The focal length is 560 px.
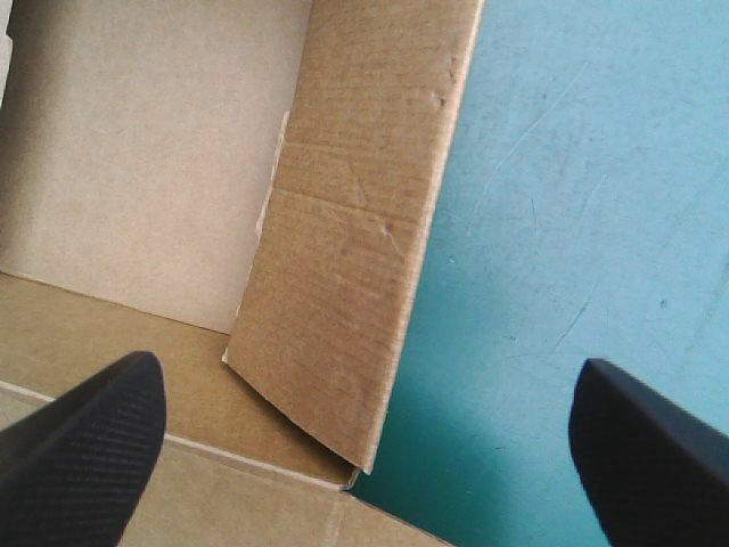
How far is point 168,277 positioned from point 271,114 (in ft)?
0.336

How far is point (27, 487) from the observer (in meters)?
0.075

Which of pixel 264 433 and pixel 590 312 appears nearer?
pixel 264 433

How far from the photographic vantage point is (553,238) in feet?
0.922

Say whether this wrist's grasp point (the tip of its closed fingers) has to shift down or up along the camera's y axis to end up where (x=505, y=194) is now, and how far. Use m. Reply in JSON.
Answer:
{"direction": "up", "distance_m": 0.059}

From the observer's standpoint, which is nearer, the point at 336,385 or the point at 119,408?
the point at 119,408

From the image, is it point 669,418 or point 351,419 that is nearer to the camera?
point 669,418

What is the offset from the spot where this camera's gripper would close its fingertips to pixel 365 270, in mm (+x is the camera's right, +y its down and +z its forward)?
(-1, -24, 75)

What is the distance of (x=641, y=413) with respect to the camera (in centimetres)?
9.6

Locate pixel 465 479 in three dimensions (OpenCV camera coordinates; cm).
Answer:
(5.2, 11.8, 28.8)

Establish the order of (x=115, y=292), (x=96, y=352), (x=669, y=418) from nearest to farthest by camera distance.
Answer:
(x=669, y=418) < (x=96, y=352) < (x=115, y=292)

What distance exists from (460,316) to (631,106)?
13.2cm

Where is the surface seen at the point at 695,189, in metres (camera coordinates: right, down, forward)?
(0.160, -0.028, 0.274)

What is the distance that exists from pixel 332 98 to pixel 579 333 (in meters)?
0.165

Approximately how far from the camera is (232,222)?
0.974 ft

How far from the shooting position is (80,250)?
0.305m

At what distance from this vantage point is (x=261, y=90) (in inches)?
11.59

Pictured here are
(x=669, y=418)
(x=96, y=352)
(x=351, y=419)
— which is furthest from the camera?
(x=96, y=352)

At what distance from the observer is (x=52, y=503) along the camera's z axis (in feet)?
0.268

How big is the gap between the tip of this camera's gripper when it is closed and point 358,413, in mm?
67

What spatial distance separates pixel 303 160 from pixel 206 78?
0.288 ft

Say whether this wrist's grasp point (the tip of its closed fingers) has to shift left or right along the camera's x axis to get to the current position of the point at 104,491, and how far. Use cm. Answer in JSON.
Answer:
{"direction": "left", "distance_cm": 4.6}

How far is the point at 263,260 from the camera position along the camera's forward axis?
26.4cm

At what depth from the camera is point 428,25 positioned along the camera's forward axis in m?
0.193

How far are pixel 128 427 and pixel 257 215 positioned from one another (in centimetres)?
19.8

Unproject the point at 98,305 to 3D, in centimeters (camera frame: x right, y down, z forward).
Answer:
(-13.8, 3.1, 29.5)

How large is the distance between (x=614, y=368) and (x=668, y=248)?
0.190 metres
